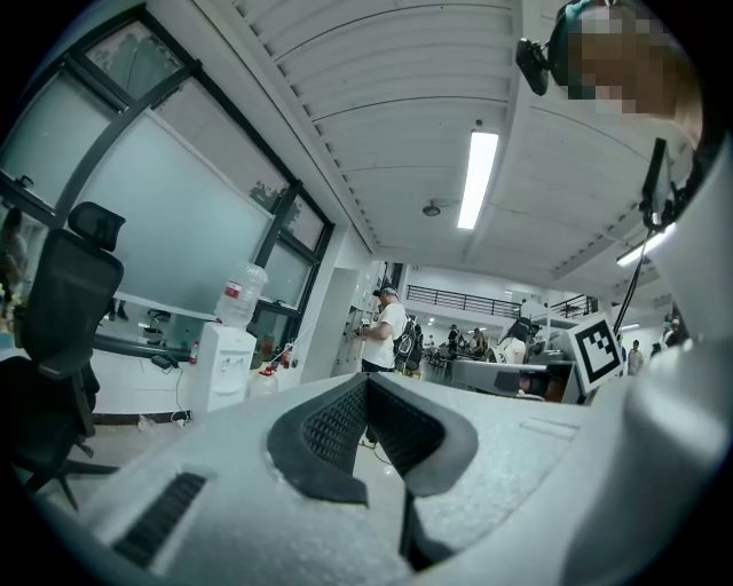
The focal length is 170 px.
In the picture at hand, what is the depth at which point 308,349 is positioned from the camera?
2.192m

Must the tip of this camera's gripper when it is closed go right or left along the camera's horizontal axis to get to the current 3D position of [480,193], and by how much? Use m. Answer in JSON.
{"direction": "right", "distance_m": 1.055}

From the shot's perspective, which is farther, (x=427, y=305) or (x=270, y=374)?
(x=427, y=305)

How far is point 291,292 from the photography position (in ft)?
7.336

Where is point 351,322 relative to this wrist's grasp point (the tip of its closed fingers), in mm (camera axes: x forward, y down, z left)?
(2212, 399, 222)

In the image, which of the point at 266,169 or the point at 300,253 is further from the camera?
the point at 300,253

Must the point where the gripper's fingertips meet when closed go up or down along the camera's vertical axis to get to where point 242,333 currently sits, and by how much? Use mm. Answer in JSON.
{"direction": "down", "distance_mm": 261}

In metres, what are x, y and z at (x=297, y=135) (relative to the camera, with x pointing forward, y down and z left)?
(1.324, -1.549, 0.699)

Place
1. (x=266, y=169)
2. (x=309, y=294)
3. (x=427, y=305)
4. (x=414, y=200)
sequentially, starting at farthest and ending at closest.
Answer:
1. (x=427, y=305)
2. (x=309, y=294)
3. (x=414, y=200)
4. (x=266, y=169)

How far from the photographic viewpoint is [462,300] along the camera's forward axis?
297.21 inches

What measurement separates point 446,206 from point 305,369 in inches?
113.64

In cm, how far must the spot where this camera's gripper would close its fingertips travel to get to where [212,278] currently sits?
182.1

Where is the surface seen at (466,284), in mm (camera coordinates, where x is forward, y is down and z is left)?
(7614, -226, -4796)

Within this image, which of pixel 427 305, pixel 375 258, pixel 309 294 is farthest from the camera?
pixel 427 305

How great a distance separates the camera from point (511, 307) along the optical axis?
675.7cm

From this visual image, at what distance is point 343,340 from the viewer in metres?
2.170

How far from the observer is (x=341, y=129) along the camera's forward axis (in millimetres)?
1387

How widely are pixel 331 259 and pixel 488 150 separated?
224.7 centimetres

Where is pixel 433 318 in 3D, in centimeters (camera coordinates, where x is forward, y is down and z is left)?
(766.7, 138.3, -310.2)

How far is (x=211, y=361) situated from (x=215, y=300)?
74.3 centimetres

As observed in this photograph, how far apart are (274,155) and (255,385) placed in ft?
7.690

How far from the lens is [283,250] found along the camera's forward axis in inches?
78.14

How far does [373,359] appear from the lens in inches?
58.86

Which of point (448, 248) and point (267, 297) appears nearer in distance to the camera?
point (267, 297)

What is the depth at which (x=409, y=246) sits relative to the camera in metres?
3.434

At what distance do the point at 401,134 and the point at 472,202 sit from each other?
95.6cm

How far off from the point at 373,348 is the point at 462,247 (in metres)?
2.505
